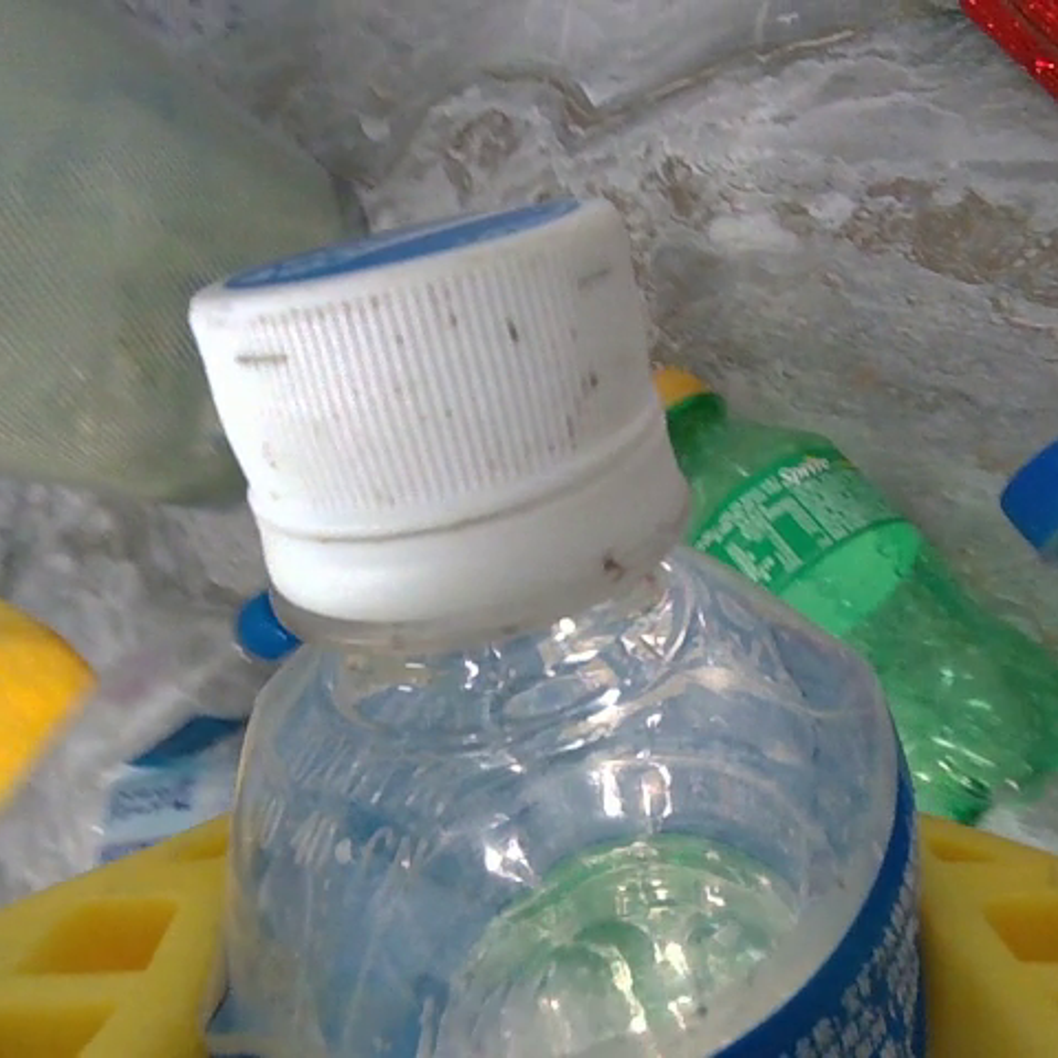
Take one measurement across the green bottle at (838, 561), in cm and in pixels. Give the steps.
True span ≈ 15.4 cm
Endpoints: (672, 368), (1032, 786)
Apparent span = √((1032 - 672)² + (786 - 368)²) = 552 px
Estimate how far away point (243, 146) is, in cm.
40.5
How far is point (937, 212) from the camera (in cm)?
27.7
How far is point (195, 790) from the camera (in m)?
0.357
